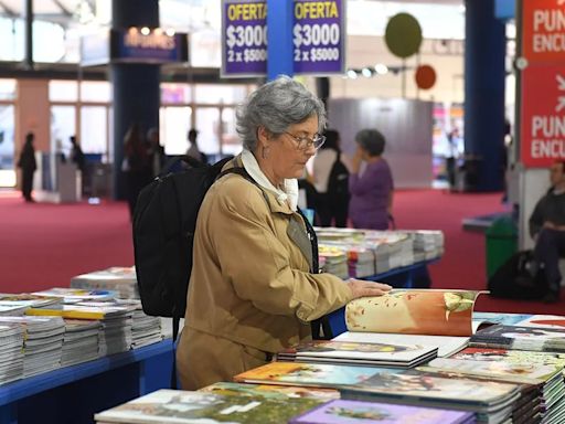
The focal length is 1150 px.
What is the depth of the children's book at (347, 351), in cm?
270.1
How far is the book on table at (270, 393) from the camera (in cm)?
233.2
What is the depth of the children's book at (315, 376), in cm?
249.4
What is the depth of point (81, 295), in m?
4.516
